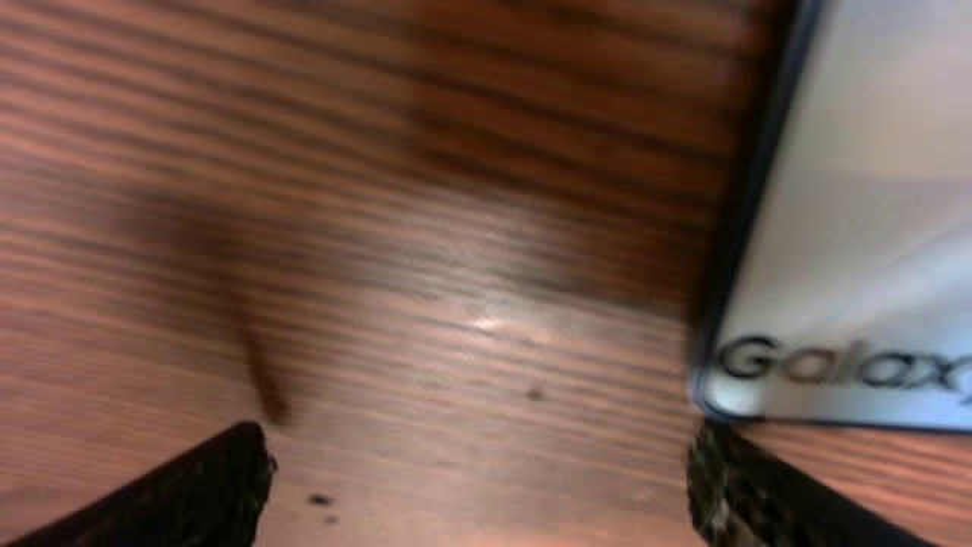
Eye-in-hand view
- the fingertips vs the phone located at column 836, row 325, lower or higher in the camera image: lower
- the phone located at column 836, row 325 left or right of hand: right
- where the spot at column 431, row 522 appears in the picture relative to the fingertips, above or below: below
